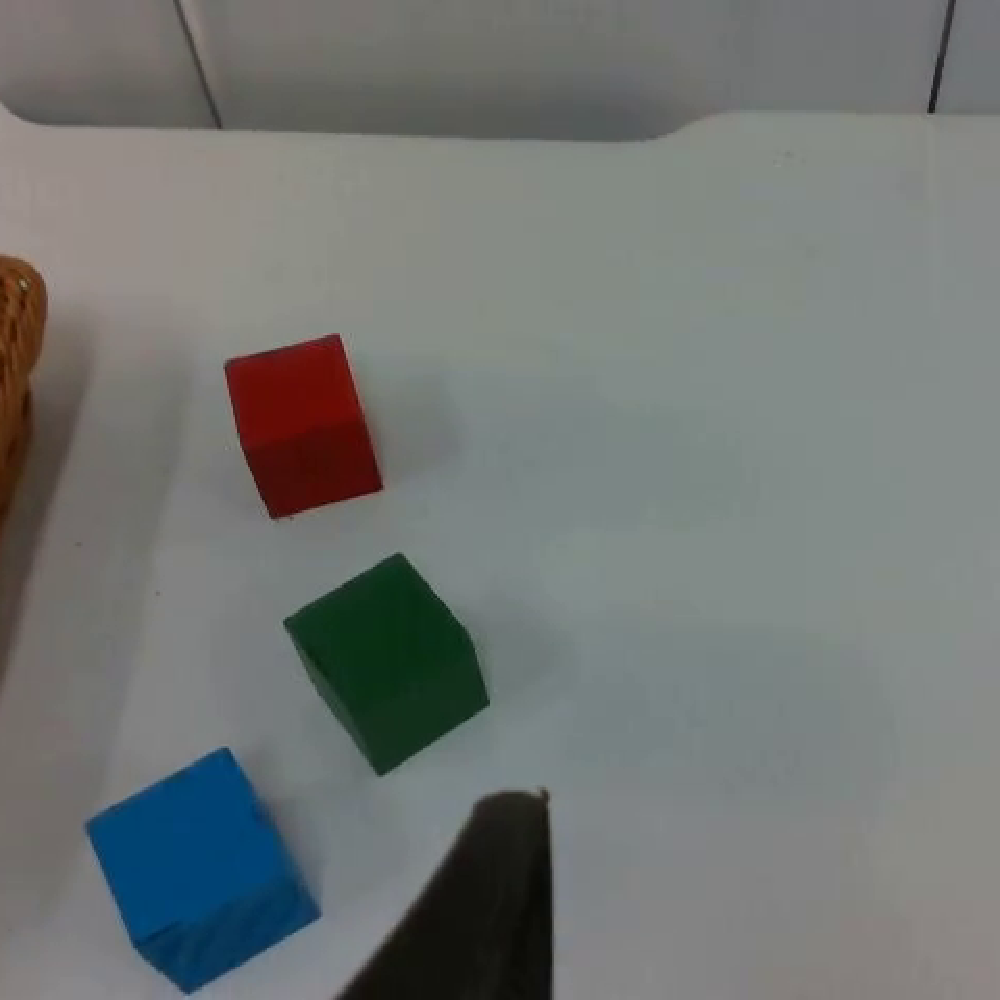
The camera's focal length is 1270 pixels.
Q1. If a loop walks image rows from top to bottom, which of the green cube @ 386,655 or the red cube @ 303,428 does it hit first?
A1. the red cube

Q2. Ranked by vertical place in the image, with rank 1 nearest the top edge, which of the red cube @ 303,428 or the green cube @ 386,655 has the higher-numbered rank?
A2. the green cube

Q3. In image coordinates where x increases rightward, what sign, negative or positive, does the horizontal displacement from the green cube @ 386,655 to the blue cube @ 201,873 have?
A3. negative

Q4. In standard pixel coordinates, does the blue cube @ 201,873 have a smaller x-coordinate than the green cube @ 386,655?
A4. yes

